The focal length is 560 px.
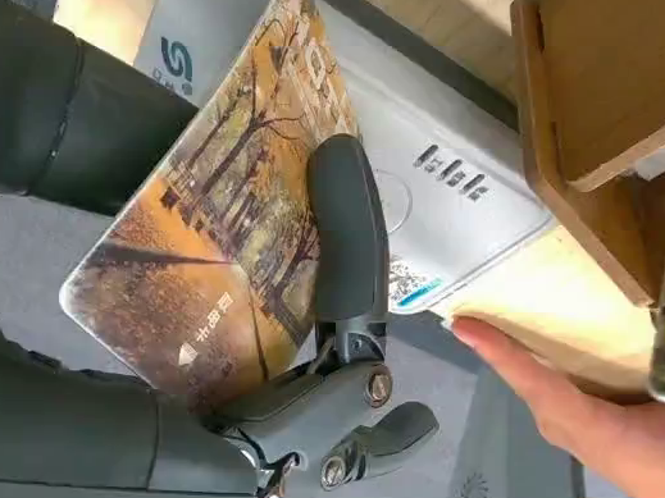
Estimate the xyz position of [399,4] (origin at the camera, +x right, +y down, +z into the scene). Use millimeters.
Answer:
(18, -65, 150)

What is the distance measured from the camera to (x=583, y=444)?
281 millimetres

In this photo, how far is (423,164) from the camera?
15.2 cm

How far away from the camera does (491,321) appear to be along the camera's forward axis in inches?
10.28

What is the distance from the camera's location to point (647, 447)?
27.4 cm

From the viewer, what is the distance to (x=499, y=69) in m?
0.160

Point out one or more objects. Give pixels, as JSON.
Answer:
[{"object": "card", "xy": [214, 260]}, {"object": "white sensor", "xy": [445, 193]}]

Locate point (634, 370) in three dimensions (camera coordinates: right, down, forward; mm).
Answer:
(148, 60, 270)

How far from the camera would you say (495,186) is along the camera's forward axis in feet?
0.507

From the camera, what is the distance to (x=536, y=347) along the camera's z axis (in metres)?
0.273

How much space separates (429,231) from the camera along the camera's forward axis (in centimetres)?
17.2
